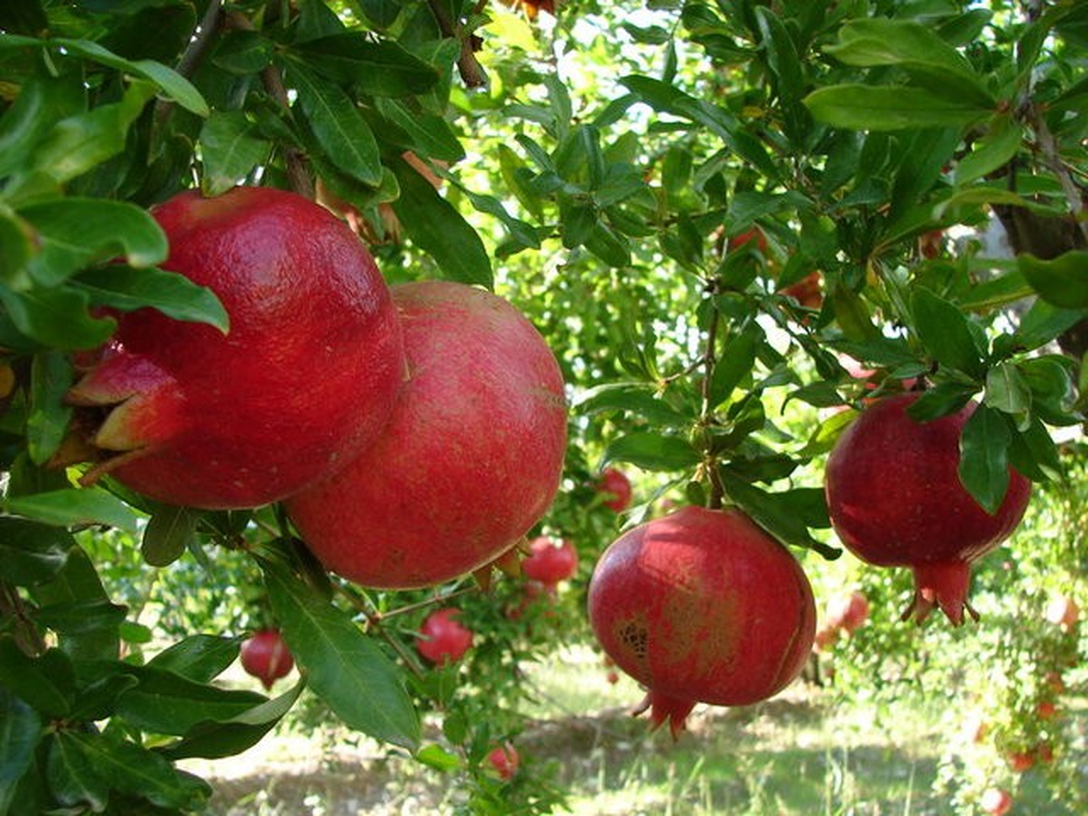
> Along the viewing direction, how far away is the green leaf near 342,662?
(1) 815 mm
(2) 539 mm
2
> Along the viewing direction, how far away is the ripe pomegranate near 252,371?
(1) 462 mm
(2) 118 mm
(3) 293 mm
(4) 186 mm
1
> Along the viewing direction, how far away is the pomegranate calyx near 940,592?
(1) 1356 mm
(2) 732 mm
2
